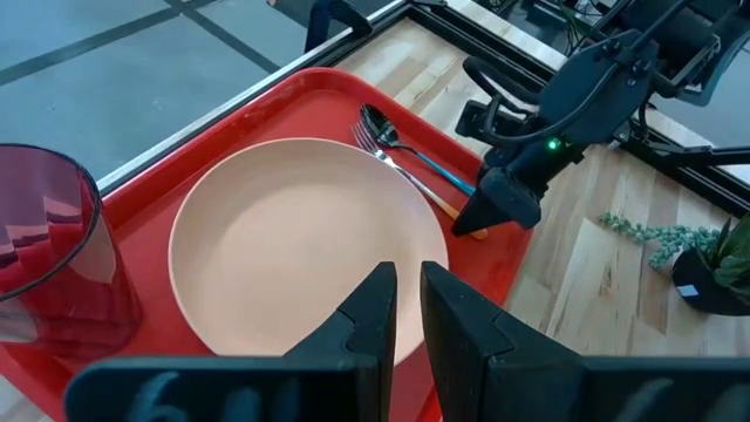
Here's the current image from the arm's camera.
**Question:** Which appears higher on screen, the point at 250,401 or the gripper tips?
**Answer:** the gripper tips

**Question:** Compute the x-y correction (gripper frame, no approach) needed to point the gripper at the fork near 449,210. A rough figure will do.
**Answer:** 3 in to the right, then 4 in down

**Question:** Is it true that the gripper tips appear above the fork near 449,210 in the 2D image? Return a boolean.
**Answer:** false

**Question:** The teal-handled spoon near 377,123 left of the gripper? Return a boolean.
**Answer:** true

